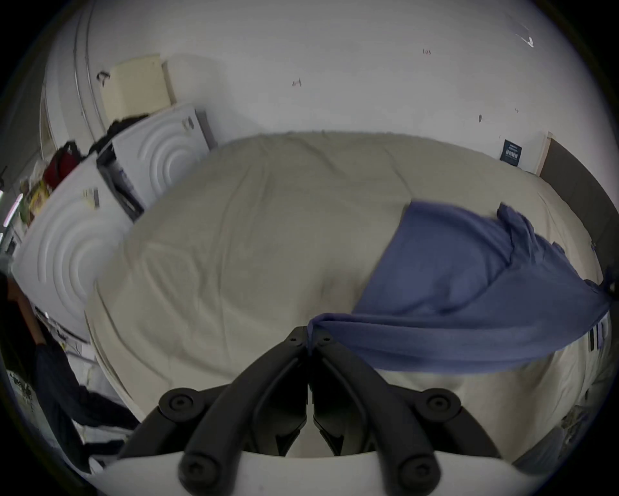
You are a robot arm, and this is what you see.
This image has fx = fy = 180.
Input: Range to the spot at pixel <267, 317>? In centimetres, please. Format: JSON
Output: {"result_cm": 21.7}
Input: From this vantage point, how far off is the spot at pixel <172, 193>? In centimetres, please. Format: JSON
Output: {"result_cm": 52.0}
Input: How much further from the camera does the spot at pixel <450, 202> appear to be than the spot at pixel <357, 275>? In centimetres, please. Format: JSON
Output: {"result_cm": 7.8}
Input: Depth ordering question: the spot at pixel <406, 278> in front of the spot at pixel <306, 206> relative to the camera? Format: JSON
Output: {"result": true}
